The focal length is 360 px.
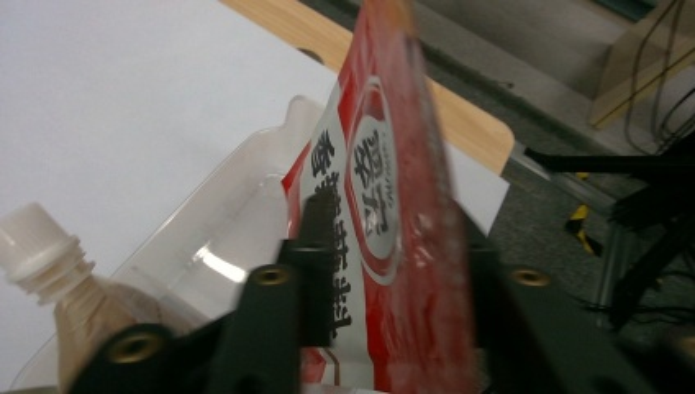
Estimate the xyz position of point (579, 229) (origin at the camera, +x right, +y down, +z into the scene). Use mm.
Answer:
(729, 103, 1109)

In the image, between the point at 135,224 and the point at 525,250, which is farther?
the point at 525,250

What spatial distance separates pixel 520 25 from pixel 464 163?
1.48 metres

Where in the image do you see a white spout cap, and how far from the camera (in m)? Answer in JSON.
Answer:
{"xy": [38, 242], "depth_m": 0.101}

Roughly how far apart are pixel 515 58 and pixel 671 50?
0.48 meters

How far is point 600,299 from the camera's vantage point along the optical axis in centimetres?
100.4

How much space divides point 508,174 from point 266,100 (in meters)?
1.02

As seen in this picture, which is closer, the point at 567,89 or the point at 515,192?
the point at 515,192

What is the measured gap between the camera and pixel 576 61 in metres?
1.46

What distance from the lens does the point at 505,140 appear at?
0.40 metres

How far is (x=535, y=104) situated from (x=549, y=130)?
11.8 centimetres

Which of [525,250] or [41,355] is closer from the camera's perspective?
[41,355]

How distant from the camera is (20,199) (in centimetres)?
26.0

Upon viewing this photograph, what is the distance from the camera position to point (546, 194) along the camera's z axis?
1155 millimetres

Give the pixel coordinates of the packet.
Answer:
(394, 204)

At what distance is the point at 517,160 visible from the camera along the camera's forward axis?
118.2 cm

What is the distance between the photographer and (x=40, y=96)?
30.1 cm

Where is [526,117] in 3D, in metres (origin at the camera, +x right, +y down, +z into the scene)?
(0.643, -0.281, 1.265)

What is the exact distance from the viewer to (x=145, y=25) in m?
0.36
